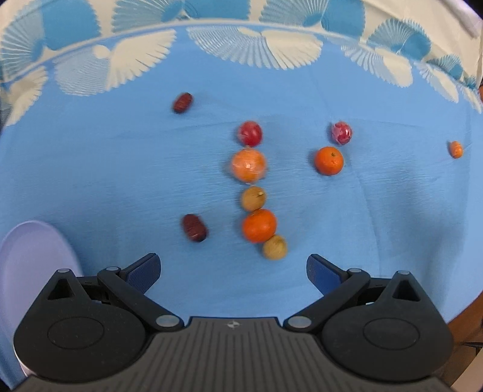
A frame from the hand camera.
- the red fruit located at 250,134 width (real): 0.03 meters
- camera-to-yellowish fruit located at 275,249 distance: 0.22 meters
- the red fruit located at 250,134 camera distance: 0.26 meters
